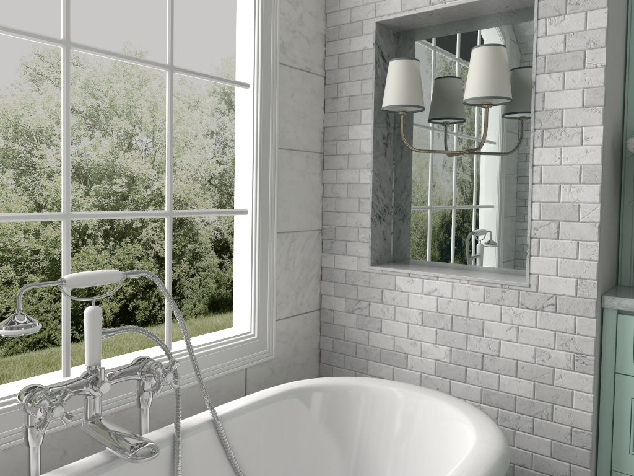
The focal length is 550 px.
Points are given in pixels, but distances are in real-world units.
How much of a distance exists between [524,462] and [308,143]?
1.58 meters

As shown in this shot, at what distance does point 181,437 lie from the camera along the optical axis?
65.4 inches

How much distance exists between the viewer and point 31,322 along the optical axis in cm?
138

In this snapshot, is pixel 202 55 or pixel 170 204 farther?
pixel 202 55

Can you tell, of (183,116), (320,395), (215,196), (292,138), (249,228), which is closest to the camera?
(320,395)

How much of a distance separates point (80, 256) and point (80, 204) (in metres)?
0.68

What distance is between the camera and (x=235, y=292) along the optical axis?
7.68 ft

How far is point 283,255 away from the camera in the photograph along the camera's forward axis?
243 centimetres

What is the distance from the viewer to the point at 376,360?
2.47 m

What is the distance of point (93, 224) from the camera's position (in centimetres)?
718

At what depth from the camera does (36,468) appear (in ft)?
4.68

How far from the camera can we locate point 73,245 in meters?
6.97

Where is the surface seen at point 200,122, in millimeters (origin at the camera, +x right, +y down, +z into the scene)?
(-1803, -1435, 8522)

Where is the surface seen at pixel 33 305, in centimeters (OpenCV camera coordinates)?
(-342, 109, 660)

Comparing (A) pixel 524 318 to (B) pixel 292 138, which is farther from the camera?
(B) pixel 292 138

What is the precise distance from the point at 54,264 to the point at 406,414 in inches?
235

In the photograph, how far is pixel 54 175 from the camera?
6.74m

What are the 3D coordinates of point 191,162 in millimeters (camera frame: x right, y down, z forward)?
(-1929, -808, 8400)

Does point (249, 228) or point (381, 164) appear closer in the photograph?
point (249, 228)

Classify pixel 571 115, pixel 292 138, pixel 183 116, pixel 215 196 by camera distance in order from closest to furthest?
1. pixel 571 115
2. pixel 292 138
3. pixel 183 116
4. pixel 215 196

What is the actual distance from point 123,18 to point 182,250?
338cm

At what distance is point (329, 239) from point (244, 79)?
0.84 meters

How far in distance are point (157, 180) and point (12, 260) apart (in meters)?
2.23
